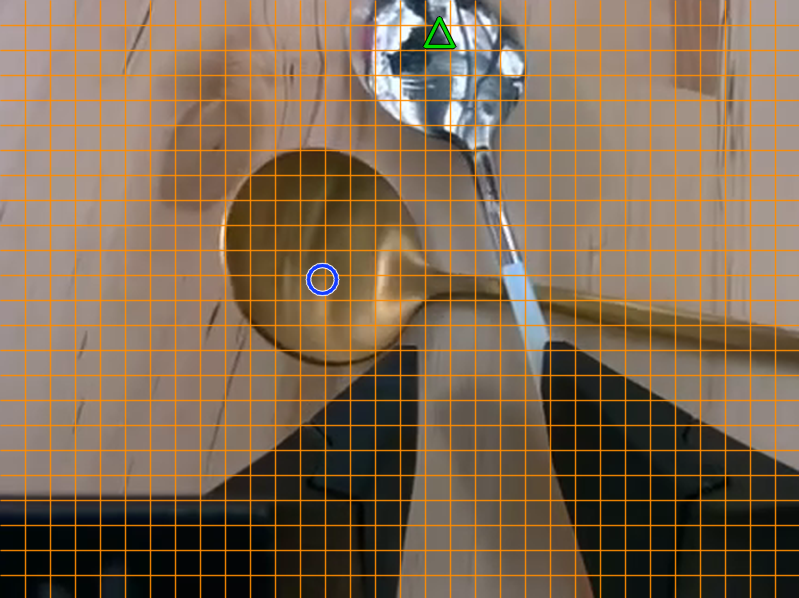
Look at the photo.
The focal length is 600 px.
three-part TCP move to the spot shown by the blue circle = 2.7 centimeters left / 2.3 centimeters up / 1.1 centimeters back
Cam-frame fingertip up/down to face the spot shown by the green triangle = up
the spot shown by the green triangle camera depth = 10.3 centimeters
